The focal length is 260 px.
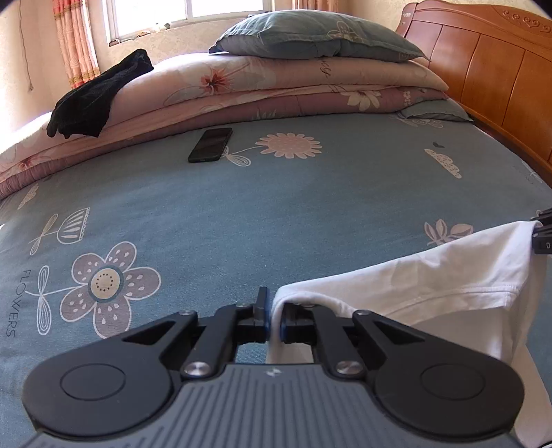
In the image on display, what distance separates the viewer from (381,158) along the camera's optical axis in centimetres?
53.8

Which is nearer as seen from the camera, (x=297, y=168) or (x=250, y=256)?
(x=250, y=256)

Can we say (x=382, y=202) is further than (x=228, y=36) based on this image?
No

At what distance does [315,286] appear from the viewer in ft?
0.53

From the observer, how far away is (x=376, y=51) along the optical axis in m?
0.64

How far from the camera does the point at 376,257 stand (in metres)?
0.34

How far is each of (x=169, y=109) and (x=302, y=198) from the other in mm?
472

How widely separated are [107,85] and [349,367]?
775 millimetres

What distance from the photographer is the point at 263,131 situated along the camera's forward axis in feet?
2.10

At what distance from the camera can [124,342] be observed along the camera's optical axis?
6.6cm

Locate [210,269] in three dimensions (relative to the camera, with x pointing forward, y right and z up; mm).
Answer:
(331, -83, -49)

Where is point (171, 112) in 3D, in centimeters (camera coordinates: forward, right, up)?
(61.4, -28.1, 33.0)

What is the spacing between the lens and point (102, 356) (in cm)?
5.7

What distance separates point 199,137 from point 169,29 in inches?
70.48

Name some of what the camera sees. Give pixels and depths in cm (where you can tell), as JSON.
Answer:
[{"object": "blue flowered bed sheet", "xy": [241, 206], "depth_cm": 42.0}, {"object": "blue pillow", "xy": [317, 34], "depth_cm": 54.1}, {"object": "black phone", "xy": [210, 145], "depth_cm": 58.7}, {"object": "black garment", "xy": [100, 94], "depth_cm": 48.1}, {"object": "white T-shirt", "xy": [448, 286], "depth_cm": 19.7}, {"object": "wooden headboard", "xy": [500, 69]}]

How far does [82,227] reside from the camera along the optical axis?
0.39m

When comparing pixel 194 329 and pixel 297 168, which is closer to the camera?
pixel 194 329

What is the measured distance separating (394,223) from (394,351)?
361mm
